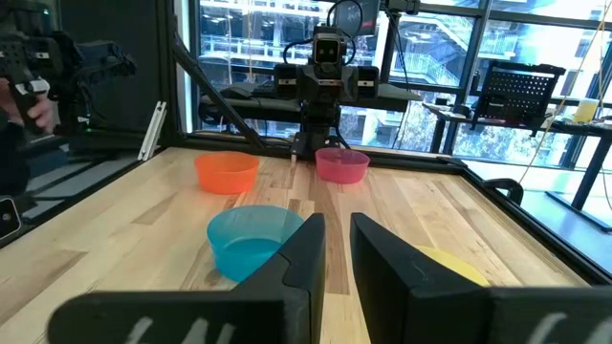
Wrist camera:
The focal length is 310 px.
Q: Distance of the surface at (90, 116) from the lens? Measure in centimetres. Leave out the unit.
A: 78.6
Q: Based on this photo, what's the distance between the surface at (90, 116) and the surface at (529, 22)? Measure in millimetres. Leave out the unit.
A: 4095
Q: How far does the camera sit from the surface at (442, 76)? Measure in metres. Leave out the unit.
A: 3.468
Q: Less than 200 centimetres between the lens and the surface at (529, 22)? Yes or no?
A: no
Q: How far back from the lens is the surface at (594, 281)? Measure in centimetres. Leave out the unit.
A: 40.7
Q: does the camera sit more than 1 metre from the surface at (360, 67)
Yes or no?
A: no
